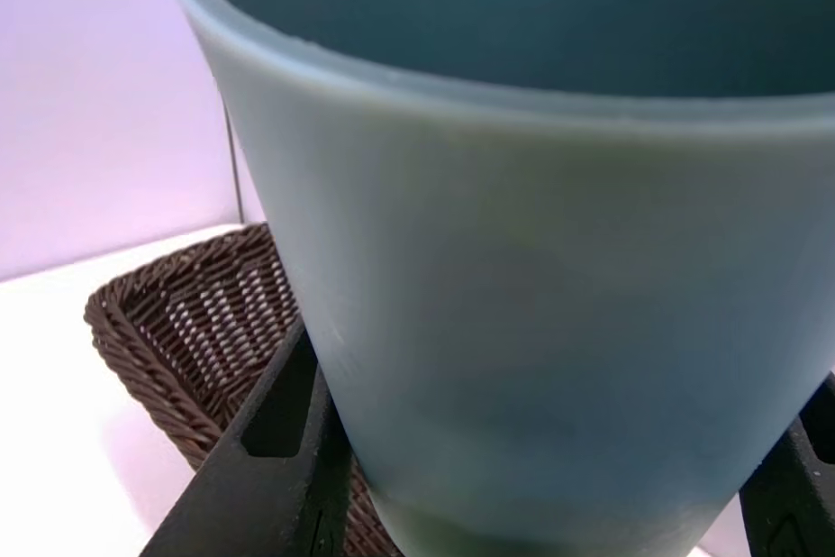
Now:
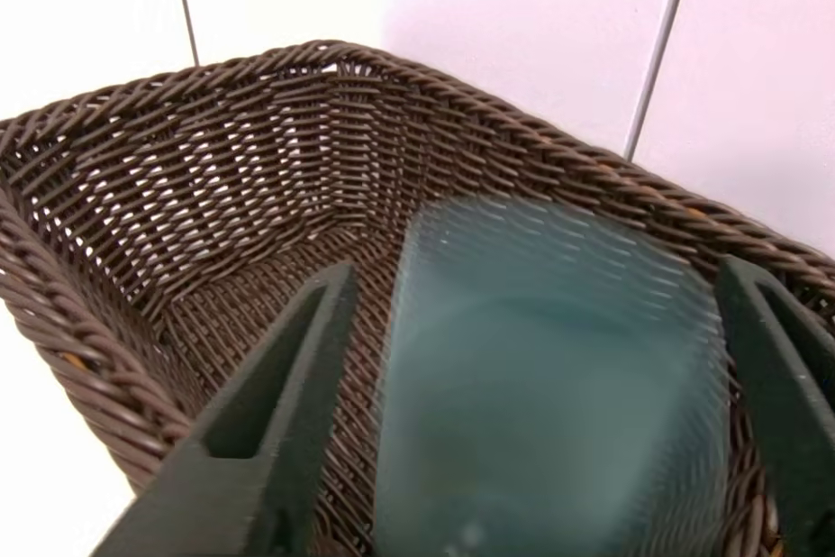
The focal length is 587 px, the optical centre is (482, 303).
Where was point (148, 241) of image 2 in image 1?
[213, 353]
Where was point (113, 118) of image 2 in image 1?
[197, 266]
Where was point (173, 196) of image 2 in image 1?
[233, 319]
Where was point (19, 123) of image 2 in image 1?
[135, 274]
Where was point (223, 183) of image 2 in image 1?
[269, 307]
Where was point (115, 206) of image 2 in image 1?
[193, 329]
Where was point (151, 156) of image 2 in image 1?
[220, 291]
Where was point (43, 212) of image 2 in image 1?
[146, 336]
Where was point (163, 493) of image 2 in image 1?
on the gripper
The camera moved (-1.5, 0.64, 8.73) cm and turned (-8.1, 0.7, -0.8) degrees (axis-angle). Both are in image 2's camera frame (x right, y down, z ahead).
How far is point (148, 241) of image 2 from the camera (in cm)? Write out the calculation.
Same point in image 1: (213, 353)
Lens distortion: small
Without the rotation = (213, 353) rotated by (8.1, -0.7, 0.8) degrees = (205, 266)
Shift in x = 205 - 148 = 57 px
Pixels from centre = 205 - 482 = -277 px
Depth = (focal length * move right - pixels from centre * move ahead) / shift = (587 * (-1.5) - (-277) * 8.73) / 57 = (-880.5 - (-2418.21)) / 57 = 1537.71 / 57 = 27.0 cm
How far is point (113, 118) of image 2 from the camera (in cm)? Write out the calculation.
Same point in image 1: (197, 266)
Lens distortion: small
Without the rotation = (197, 266) rotated by (8.1, -0.7, 0.8) degrees = (183, 177)
Shift in x = 183 - 113 = 70 px
Pixels from centre = 183 - 482 = -299 px
Depth = (focal length * move right - pixels from centre * move ahead) / shift = (587 * (-1.5) - (-299) * 8.73) / 70 = (-880.5 - (-2610.27)) / 70 = 1729.77 / 70 = 24.7 cm
